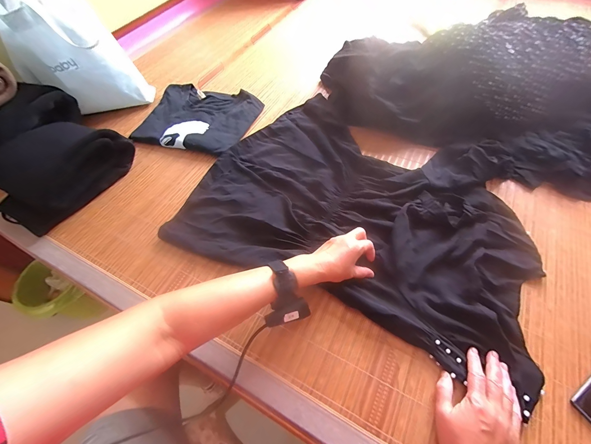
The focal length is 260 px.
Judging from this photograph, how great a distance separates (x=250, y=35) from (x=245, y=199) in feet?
2.782

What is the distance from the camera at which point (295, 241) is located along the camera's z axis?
506 millimetres

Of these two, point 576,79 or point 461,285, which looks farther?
point 576,79

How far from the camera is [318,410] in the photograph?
382 millimetres

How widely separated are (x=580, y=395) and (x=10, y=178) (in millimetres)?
1222

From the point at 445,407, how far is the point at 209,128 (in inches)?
29.83

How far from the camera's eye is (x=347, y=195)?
1.824 ft

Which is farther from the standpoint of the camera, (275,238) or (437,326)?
(275,238)

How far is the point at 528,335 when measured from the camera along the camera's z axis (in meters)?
0.421

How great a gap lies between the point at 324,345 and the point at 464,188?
442 mm

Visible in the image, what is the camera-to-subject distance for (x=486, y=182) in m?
0.580

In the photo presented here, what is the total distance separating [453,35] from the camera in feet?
2.106

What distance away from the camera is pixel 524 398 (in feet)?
1.199

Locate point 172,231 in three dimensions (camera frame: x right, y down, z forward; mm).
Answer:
(-258, 20, 541)

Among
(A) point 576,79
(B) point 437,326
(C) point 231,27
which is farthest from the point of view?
(C) point 231,27

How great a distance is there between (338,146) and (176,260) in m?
0.452

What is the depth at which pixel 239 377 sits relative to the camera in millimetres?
400

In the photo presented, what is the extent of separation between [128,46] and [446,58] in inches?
42.02

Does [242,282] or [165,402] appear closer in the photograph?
[242,282]

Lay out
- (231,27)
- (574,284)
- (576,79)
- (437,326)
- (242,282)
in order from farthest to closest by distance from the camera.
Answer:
(231,27), (576,79), (574,284), (437,326), (242,282)

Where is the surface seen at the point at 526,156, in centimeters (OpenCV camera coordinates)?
(52.9, -14.9, 58.7)

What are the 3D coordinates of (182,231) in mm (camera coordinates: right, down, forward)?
(-237, 19, 539)

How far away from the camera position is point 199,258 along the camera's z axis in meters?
0.508
